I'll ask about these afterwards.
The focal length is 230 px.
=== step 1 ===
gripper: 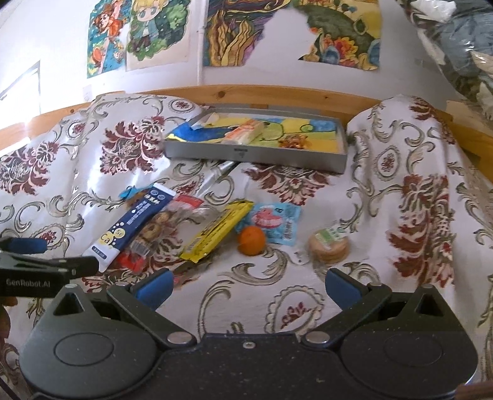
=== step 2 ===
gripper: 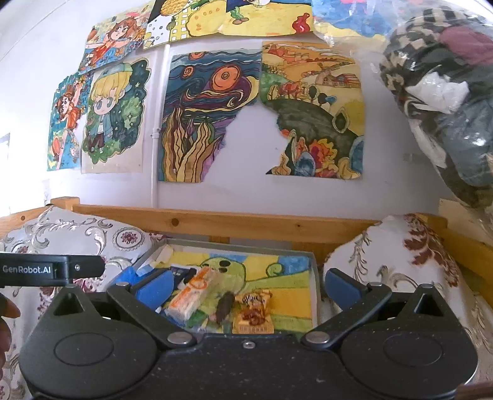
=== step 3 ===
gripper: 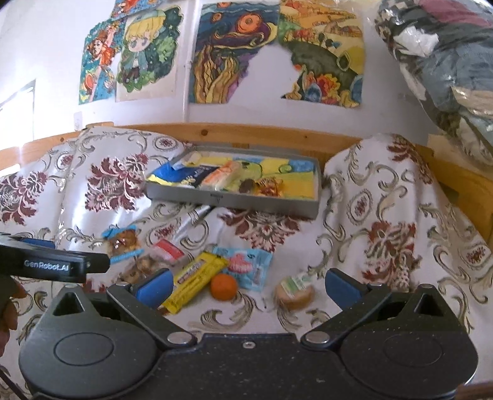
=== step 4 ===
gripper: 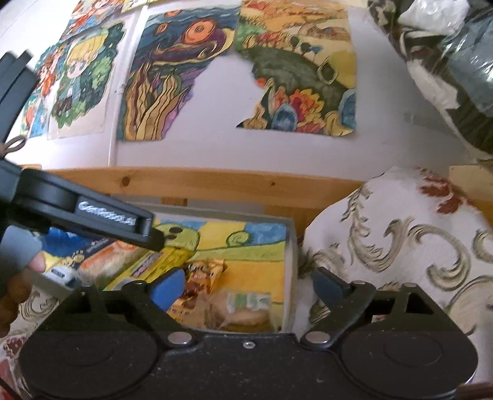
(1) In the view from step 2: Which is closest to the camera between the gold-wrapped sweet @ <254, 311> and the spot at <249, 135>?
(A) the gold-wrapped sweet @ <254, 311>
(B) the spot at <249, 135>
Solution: A
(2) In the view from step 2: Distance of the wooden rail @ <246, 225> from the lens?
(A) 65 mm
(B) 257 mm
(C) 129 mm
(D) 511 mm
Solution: D
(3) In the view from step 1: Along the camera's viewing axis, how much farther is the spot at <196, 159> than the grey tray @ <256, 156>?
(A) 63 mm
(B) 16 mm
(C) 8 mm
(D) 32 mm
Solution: A
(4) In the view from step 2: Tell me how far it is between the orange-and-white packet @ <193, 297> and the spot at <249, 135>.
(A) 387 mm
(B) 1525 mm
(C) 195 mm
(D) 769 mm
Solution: A
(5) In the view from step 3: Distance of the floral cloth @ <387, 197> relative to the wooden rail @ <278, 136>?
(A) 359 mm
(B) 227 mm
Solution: A
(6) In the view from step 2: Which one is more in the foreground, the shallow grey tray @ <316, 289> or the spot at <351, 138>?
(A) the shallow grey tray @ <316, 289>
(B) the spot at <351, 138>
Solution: A
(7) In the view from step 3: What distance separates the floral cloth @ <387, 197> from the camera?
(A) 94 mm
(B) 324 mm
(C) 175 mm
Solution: B
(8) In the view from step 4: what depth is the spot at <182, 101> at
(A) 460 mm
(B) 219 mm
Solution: A
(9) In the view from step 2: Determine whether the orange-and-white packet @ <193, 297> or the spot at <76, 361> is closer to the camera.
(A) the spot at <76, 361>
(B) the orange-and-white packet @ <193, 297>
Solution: A
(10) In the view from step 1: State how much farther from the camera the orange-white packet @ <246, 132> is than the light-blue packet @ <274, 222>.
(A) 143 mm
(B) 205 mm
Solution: A
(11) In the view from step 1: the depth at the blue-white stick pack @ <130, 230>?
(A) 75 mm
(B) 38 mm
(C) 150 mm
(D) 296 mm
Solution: D
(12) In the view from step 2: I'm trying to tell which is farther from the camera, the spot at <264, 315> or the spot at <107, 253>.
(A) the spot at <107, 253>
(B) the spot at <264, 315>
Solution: A
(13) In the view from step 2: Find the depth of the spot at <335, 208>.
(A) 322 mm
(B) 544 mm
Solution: B
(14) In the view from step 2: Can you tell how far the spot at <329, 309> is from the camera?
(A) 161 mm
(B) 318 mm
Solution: B
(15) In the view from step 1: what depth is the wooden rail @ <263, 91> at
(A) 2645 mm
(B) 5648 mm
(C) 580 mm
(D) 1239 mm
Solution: C
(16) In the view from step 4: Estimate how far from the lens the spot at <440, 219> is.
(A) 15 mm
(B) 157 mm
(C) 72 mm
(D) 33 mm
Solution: B
